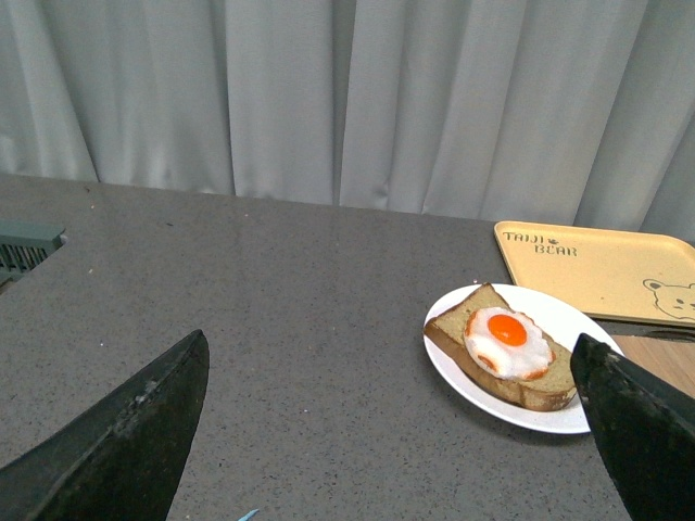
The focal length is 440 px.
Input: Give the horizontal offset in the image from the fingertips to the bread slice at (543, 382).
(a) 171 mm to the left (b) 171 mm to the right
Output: b
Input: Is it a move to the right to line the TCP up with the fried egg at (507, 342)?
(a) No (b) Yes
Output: b
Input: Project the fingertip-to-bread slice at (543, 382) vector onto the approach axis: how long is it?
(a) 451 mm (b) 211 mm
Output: b
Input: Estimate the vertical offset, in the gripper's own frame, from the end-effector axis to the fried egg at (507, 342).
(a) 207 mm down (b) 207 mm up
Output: a
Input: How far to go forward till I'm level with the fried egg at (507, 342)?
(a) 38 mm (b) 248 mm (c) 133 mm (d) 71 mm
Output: b
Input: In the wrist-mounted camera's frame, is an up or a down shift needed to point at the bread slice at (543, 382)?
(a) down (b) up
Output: a
